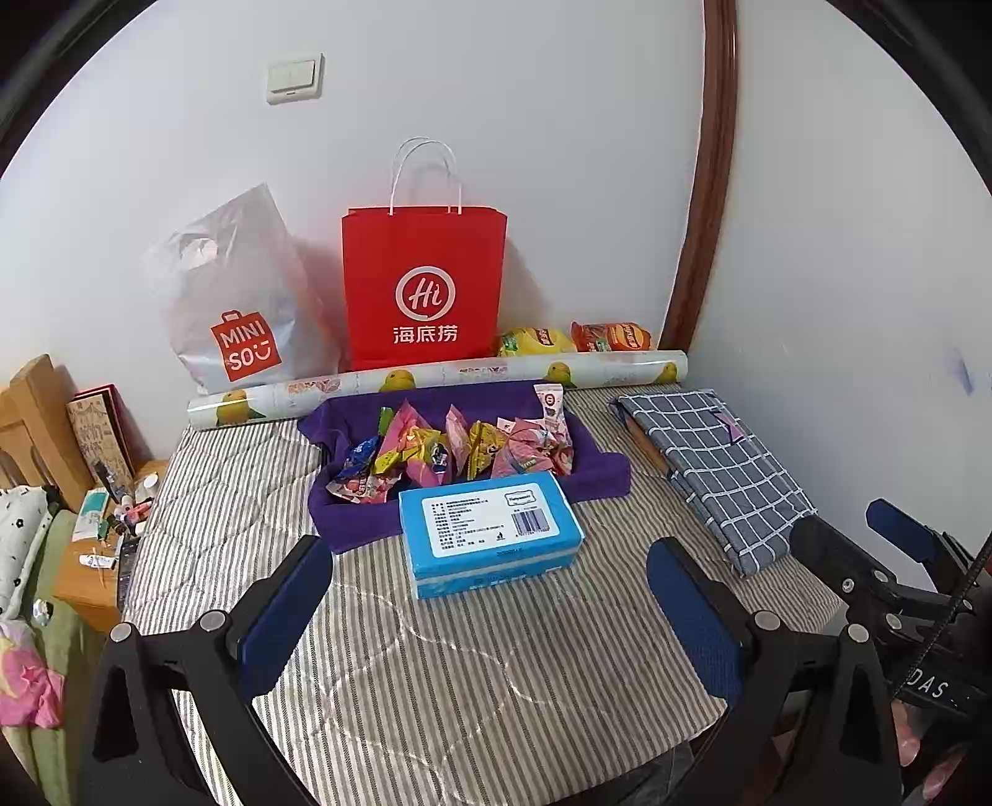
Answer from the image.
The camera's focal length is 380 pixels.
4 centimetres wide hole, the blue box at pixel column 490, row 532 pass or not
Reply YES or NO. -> NO
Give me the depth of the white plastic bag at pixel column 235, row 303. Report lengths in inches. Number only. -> 15.5
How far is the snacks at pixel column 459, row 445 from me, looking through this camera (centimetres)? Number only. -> 41.7
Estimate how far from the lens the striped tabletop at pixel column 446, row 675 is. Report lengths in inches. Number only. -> 10.5
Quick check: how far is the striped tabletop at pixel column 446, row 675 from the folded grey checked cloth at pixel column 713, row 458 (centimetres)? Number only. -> 45.3
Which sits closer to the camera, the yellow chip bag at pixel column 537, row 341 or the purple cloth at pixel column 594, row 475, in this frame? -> purple cloth
